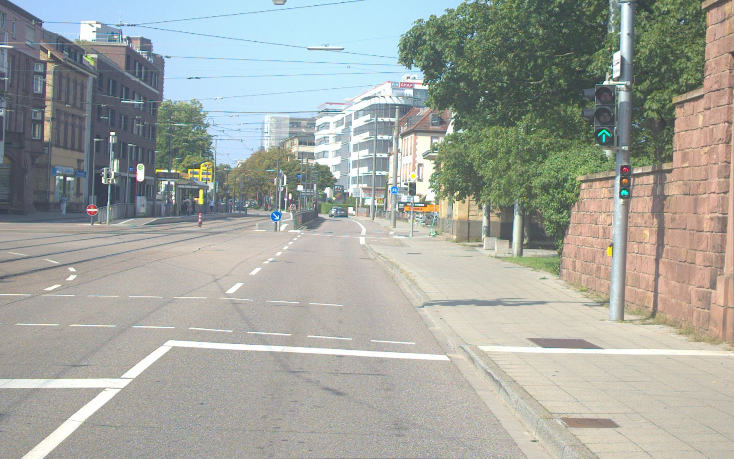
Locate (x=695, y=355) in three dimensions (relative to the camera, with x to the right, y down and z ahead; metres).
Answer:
(3.40, 1.33, 13.47)

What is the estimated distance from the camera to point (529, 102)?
3223cm

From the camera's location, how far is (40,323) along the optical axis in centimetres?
1549

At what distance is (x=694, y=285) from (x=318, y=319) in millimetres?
4805

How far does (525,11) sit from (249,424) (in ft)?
61.3

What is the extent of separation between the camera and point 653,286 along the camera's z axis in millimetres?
18885

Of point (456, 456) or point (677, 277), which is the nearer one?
point (456, 456)

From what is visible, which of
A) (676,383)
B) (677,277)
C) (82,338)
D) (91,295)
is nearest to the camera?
(676,383)

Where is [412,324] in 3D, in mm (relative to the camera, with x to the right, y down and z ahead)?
(633, 1314, 17316)

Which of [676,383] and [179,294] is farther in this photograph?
[179,294]

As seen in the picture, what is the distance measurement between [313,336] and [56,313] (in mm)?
3722

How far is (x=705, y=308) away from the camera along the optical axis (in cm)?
1575

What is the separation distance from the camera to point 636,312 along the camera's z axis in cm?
1932

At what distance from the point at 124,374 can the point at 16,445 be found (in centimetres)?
323

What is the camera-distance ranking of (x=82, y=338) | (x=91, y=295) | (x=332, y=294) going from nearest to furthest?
(x=82, y=338)
(x=91, y=295)
(x=332, y=294)

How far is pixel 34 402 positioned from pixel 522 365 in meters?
4.68

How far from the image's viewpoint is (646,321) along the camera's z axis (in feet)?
59.1

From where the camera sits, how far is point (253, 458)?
7774mm

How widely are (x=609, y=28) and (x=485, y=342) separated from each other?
15.5 metres

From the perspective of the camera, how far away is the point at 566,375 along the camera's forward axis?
11527 mm

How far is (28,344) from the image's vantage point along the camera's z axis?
13133mm

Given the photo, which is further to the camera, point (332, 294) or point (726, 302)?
point (332, 294)

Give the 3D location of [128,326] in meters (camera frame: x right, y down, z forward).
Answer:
(-2.73, 1.17, 15.16)
